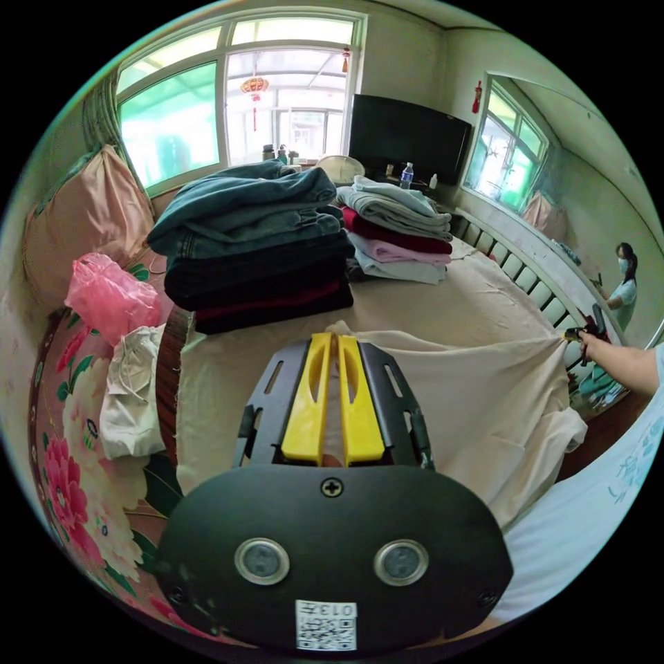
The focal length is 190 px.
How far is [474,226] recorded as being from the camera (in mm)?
1053

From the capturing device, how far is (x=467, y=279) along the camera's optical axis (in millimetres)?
597

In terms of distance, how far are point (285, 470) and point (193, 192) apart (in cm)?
39.8

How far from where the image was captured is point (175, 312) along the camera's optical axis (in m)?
0.412

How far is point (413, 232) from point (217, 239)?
0.465m

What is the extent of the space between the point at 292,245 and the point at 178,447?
405 millimetres

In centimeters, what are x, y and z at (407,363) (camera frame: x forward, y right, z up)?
(36.5, 14.3, -5.4)

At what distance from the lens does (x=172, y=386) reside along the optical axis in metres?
0.303

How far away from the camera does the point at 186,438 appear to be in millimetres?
252

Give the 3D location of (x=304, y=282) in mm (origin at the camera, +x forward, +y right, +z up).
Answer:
(367, -58, 104)

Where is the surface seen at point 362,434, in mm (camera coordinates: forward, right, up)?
(67, 11, -37)

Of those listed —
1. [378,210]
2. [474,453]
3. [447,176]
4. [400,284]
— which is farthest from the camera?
[447,176]

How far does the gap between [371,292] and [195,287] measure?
0.402m

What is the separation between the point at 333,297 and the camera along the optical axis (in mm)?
419

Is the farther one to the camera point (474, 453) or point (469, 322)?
point (469, 322)

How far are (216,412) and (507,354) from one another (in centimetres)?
66.6

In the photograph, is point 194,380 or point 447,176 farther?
point 447,176

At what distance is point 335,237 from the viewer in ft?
1.081

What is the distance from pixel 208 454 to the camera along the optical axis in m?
0.245

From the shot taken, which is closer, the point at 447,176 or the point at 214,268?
the point at 214,268

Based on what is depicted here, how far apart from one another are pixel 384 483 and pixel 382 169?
1.734m

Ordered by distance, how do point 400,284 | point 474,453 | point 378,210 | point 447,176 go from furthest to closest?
point 447,176 > point 400,284 > point 378,210 > point 474,453

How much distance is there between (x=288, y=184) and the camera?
234mm
